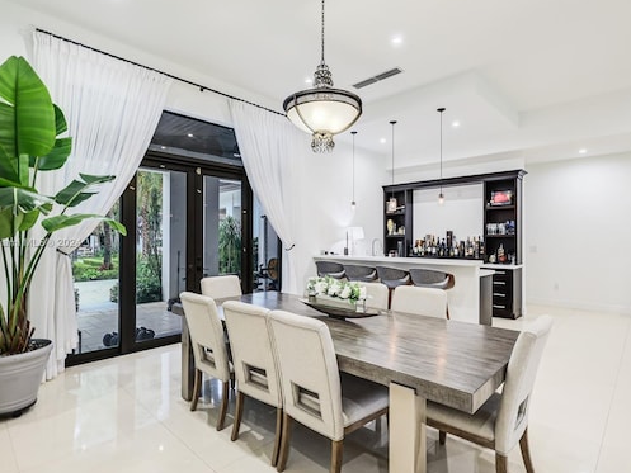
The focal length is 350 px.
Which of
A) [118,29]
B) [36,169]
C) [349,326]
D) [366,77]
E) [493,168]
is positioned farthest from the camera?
[493,168]

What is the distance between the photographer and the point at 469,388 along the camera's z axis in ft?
4.69

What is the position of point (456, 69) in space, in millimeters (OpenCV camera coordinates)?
(1753, -2077, 4339)

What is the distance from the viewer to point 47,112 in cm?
260

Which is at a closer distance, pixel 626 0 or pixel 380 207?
pixel 626 0

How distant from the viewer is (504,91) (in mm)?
4992

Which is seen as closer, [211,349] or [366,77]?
[211,349]

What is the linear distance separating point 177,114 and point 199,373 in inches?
131

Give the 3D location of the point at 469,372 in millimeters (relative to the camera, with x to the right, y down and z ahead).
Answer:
(724, 640, 1615)

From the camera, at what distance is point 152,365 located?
12.7ft

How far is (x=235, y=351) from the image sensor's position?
2.35m

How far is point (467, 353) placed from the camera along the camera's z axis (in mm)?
1887

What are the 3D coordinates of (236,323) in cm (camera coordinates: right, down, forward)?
(-50, 56, 225)

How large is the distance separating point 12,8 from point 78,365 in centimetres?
356

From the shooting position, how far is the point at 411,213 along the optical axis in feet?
25.2

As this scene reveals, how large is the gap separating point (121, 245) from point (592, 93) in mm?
6705

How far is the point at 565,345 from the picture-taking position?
14.4 feet

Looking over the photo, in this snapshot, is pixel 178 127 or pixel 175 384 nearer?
pixel 175 384

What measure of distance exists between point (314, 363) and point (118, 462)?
1.51 m

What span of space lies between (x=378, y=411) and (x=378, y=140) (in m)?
5.38

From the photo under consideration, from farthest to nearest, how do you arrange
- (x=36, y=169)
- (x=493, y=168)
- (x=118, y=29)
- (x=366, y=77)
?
(x=493, y=168) → (x=366, y=77) → (x=118, y=29) → (x=36, y=169)

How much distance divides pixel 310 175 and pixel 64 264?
373cm

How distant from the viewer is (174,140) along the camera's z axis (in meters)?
4.68
